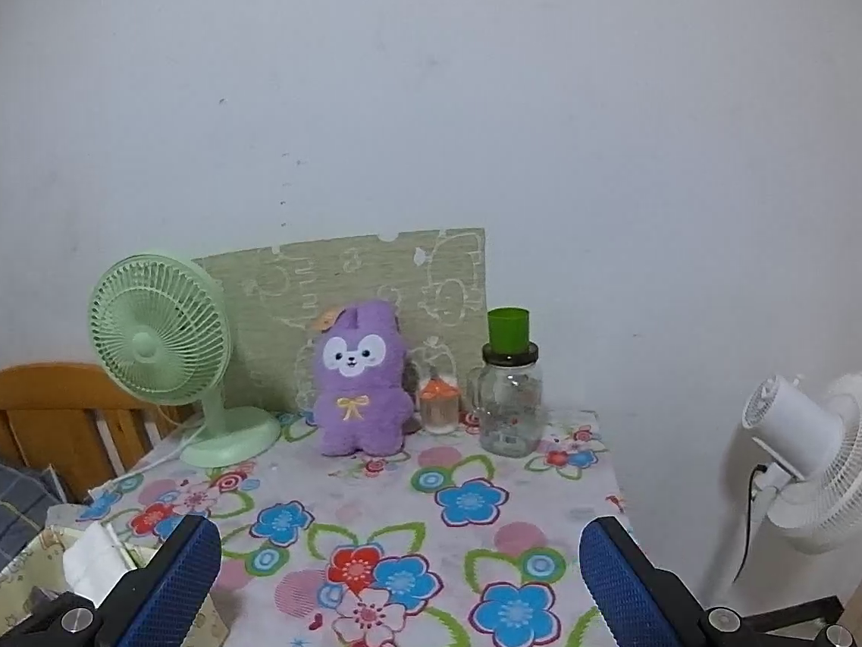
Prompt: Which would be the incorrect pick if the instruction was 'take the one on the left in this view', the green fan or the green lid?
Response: the green lid

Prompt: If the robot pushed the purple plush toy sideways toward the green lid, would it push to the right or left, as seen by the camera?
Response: right

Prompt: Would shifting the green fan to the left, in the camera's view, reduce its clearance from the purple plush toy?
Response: no

